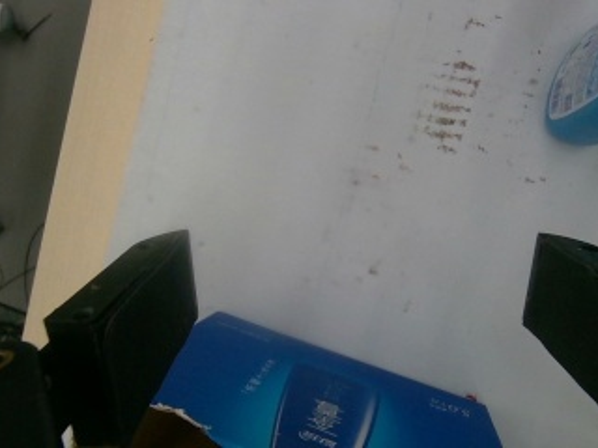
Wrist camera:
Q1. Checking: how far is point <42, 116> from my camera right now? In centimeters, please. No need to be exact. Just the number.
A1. 119

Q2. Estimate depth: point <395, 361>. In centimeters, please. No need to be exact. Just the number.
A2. 34

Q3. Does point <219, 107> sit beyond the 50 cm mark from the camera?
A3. no

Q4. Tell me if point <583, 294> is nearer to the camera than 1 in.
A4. no

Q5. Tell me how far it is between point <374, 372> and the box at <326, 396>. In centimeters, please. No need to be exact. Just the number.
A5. 7

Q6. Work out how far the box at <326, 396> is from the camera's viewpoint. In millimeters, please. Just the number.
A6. 275

